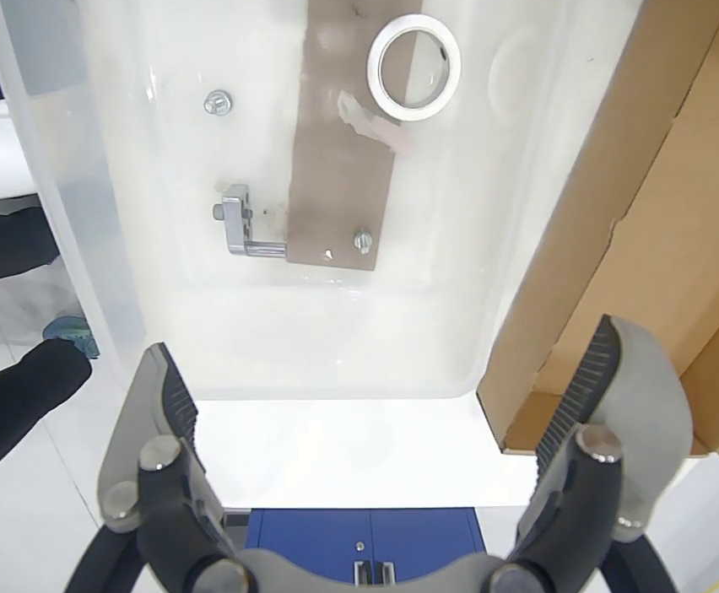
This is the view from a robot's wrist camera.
By my estimate, the hex bolt at pixel (218, 100) is 21.7 centimeters from the camera.
The distance from the camera to point (288, 84) is 22.4 centimeters.
The camera depth at the brown strip at pixel (357, 61) is 22.1 centimeters.
The camera sees the screw at pixel (362, 239) at a depth of 27.1 centimeters.
In camera coordinates, the metal bracket at pixel (241, 229) has a depth of 23.9 centimeters.
The camera depth at point (465, 266) is 29.4 centimeters.
Point (465, 180) lies at roughly 26.1 centimeters from the camera.
